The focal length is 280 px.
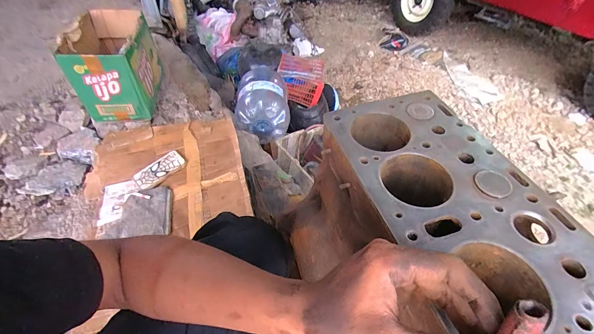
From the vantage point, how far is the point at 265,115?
1.123 m

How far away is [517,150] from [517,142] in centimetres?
6.8

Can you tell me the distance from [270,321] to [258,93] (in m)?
1.041

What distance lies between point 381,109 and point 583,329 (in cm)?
29.8

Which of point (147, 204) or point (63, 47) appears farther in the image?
point (63, 47)

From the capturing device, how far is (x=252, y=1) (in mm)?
1551

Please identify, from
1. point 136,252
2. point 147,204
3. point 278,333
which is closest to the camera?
point 278,333

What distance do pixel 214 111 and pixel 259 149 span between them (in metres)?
0.343

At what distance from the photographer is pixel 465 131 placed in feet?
1.200

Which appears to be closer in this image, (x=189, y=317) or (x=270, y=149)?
(x=189, y=317)

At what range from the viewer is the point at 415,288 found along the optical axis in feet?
0.700

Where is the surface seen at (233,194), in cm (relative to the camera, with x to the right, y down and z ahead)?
(-17.9, 7.9, 79.3)

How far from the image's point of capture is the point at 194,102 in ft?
3.973

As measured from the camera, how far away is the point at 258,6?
5.249 feet

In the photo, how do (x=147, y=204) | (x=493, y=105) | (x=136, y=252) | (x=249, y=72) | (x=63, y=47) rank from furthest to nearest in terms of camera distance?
(x=493, y=105) → (x=249, y=72) → (x=63, y=47) → (x=147, y=204) → (x=136, y=252)

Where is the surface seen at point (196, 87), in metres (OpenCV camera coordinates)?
(-0.439, -0.344, 1.213)

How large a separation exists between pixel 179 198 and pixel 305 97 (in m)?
0.881

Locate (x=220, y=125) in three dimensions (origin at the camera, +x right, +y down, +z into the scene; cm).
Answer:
(-27.5, -14.9, 100.7)

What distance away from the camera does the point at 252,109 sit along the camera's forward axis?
1.099m

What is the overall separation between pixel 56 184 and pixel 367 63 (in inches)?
93.04

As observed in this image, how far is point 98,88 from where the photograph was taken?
2.873 feet

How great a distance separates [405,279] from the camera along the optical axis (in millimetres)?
188
